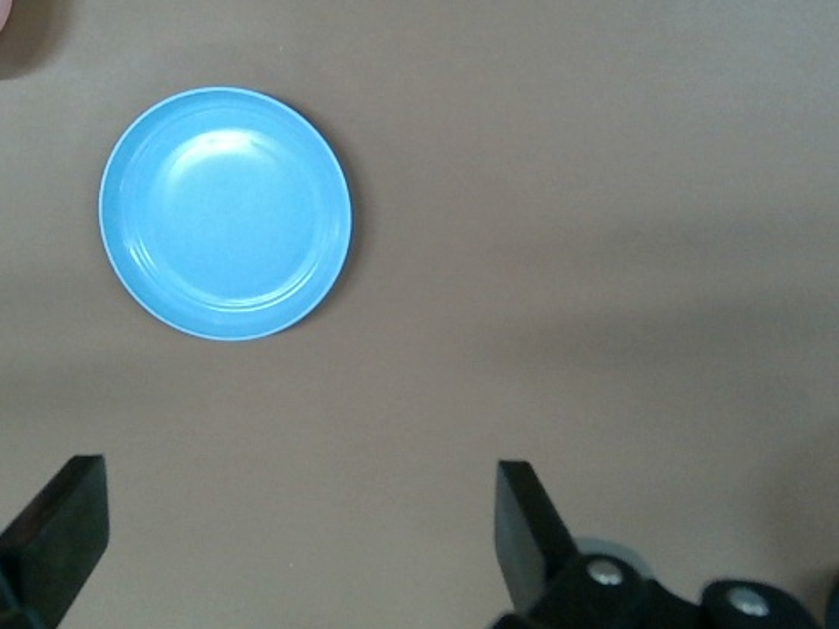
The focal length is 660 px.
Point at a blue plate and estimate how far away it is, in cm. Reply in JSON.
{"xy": [228, 211], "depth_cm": 53.0}
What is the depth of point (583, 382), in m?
0.537
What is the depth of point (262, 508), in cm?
57.9
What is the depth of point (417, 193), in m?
0.520
